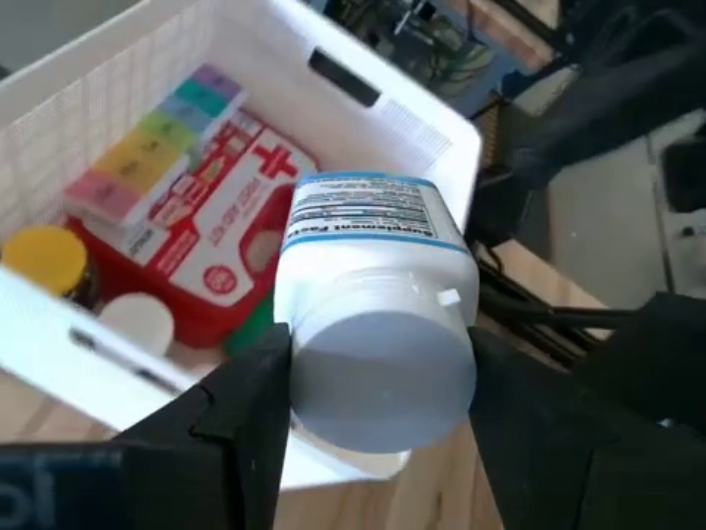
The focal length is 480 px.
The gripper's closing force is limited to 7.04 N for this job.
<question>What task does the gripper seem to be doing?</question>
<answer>Moving a supplement bottle into or out of a basket</answer>
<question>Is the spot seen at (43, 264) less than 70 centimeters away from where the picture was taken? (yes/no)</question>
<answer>yes</answer>
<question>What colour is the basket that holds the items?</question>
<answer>White</answer>
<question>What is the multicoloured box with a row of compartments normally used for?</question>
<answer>It is used to sort pills into separate compartments, usually by day.</answer>
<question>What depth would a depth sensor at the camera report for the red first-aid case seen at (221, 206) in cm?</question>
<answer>44.4</answer>
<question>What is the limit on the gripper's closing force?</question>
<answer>The closing force is limited to 7.04 N.</answer>
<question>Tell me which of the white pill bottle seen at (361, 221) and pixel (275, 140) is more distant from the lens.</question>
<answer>pixel (275, 140)</answer>
